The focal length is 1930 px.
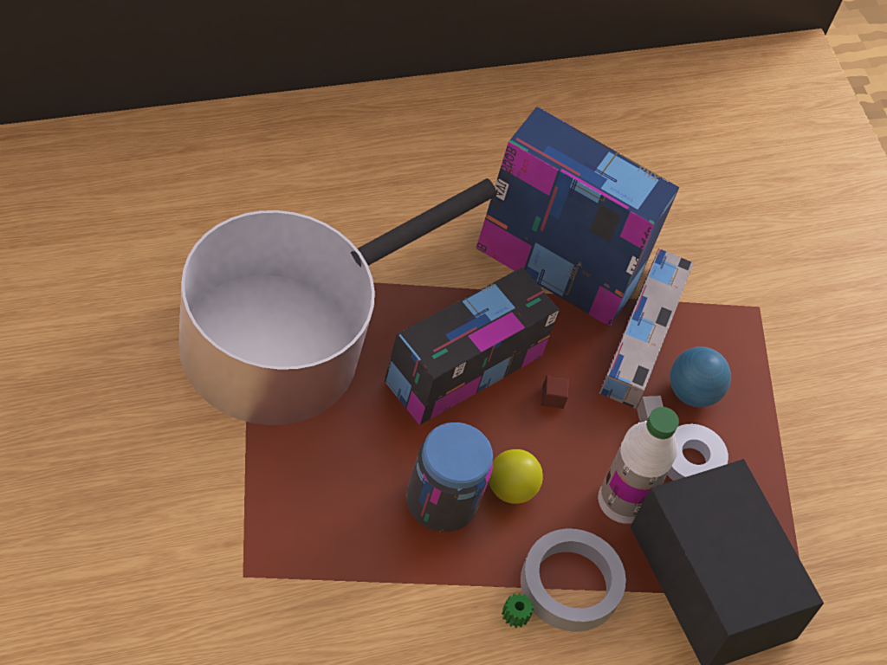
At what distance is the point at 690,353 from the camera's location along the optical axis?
210.2 cm

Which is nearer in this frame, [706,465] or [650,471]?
[650,471]

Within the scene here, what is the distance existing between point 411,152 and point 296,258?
0.799 ft

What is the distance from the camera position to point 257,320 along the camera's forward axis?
2099 millimetres

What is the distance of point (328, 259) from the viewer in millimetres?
2083

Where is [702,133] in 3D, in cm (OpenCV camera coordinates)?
(31.8, -24.4, 236.4)

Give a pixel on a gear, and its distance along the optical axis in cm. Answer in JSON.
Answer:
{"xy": [517, 610], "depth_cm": 196.0}

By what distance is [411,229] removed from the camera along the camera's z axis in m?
2.049

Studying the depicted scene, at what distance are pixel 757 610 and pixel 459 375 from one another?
15.42 inches

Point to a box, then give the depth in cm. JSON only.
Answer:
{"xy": [725, 564], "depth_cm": 193.0}

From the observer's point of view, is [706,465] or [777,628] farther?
[706,465]

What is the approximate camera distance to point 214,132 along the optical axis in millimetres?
2239

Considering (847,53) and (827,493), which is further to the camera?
(847,53)

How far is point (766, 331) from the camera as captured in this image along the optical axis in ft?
7.256

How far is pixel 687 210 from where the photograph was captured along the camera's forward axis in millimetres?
2292

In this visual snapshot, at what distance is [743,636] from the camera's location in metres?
1.909

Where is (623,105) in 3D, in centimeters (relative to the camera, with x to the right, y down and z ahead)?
(22.1, -27.9, 236.9)

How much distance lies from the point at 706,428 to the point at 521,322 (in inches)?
9.48

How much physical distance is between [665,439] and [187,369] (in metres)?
0.509
